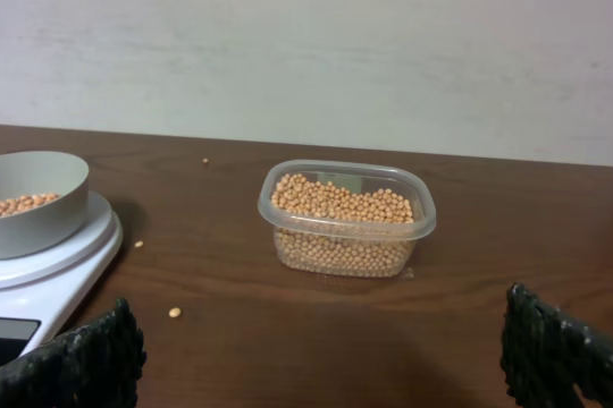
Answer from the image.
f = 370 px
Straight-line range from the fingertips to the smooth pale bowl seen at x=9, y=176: 0.38m.
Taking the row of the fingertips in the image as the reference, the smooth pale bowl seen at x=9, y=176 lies above it.
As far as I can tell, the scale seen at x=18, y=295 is 0.28m from the camera.
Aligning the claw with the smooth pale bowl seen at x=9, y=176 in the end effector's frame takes 0.28m left and 0.05m down.
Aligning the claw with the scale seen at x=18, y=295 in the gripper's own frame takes 0.22m left and 0.11m down.
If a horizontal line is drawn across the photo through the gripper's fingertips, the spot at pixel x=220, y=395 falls below it.
